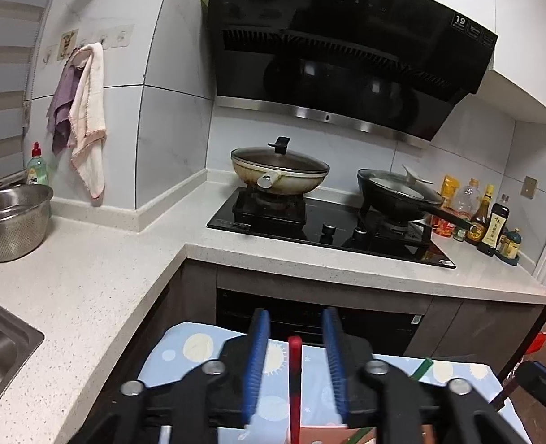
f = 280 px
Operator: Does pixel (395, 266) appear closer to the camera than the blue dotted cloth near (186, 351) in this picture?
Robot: No.
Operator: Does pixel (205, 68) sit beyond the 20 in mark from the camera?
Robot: Yes.
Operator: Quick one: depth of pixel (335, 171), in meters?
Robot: 1.14 m, roughly.
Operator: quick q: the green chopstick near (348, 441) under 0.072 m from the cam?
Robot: No.
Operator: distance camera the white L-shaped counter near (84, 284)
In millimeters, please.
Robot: 417 mm or so.
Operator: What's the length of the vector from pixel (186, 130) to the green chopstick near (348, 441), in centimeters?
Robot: roughly 93 cm
